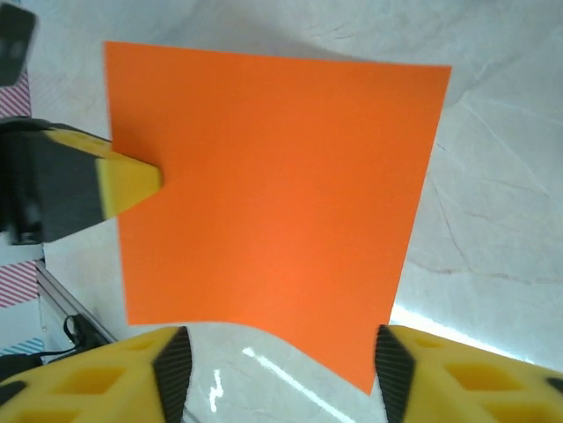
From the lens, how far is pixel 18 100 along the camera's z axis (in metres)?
0.596

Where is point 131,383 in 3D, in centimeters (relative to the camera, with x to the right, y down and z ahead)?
(-2.7, 3.2, 6.4)

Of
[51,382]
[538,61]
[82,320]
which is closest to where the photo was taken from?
[51,382]

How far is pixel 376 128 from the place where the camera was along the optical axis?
7.24 inches

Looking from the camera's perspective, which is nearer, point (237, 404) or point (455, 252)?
point (455, 252)

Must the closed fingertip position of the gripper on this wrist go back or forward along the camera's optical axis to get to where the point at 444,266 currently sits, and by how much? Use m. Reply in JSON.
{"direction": "forward", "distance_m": 0.079}

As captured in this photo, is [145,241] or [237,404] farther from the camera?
[237,404]

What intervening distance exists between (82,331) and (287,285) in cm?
43.2

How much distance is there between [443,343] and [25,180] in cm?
20.7

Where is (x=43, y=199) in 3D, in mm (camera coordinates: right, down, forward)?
(-126, -7, 184)

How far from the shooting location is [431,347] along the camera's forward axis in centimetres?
7.5

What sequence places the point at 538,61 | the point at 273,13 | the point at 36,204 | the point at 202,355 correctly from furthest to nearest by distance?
1. the point at 202,355
2. the point at 273,13
3. the point at 36,204
4. the point at 538,61

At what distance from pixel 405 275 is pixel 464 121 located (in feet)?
0.272

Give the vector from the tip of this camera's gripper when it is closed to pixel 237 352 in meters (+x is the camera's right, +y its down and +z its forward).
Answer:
(-0.035, 0.084, 0.200)

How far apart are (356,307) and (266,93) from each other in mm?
139

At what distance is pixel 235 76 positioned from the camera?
0.659 feet

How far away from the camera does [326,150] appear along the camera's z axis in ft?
0.668

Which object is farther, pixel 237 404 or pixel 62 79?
pixel 62 79

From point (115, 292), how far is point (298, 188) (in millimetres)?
338

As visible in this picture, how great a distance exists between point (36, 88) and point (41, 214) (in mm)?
468

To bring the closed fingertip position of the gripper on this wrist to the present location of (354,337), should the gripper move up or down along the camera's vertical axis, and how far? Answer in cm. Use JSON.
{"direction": "down", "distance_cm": 4.2}

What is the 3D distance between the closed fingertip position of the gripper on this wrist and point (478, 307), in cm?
11.9

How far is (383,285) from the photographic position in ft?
0.641

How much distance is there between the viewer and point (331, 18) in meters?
0.193

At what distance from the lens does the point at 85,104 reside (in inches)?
16.60

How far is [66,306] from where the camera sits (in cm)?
58.7

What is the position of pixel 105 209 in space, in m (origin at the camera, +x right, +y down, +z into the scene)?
(-0.096, -0.002, 0.192)
